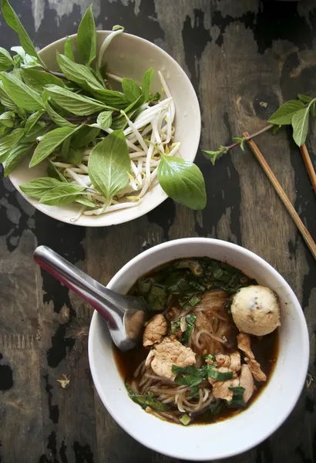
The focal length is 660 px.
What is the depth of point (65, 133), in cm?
52.1
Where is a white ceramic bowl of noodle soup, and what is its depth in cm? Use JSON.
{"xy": [237, 424], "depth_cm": 51.1}
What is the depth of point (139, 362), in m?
0.537
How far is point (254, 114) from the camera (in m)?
0.573
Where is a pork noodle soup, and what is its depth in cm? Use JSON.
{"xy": [201, 342], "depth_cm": 53.3}
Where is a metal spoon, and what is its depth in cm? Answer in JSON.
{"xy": [99, 299], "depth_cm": 48.8}
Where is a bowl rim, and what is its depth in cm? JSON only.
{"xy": [300, 323], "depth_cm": 48.9}
